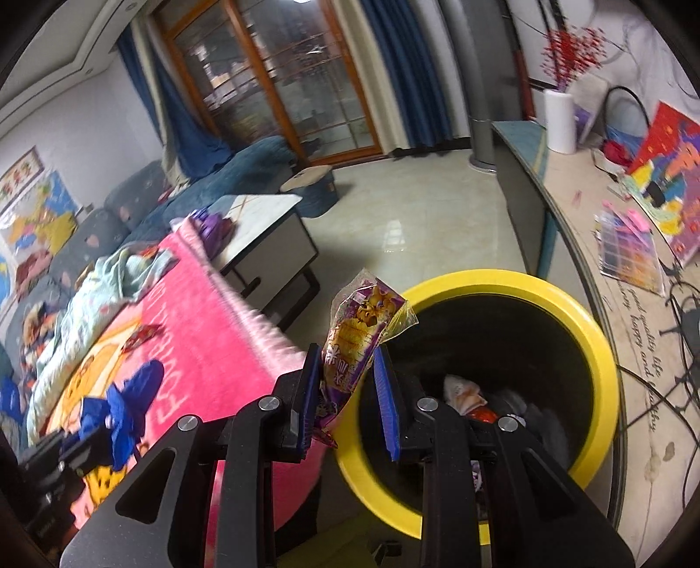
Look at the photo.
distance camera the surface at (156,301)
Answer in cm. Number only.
41.3

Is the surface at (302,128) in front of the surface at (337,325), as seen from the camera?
No

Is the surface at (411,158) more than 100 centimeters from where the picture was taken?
Yes

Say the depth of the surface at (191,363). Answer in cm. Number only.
26.4

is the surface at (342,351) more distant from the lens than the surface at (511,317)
No

